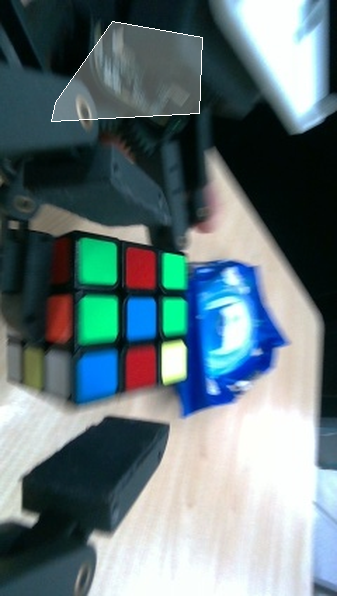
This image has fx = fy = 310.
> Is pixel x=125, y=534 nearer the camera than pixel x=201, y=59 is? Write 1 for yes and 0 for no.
0
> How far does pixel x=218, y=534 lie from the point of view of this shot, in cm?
28
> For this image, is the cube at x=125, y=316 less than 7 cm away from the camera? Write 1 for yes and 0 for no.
0
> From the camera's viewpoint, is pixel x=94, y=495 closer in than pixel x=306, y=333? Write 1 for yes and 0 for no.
1
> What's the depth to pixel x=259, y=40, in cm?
8
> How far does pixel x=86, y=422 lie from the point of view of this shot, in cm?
21
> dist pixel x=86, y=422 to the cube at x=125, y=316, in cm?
15
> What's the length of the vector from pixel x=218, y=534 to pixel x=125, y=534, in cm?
11
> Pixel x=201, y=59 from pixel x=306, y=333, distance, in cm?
54
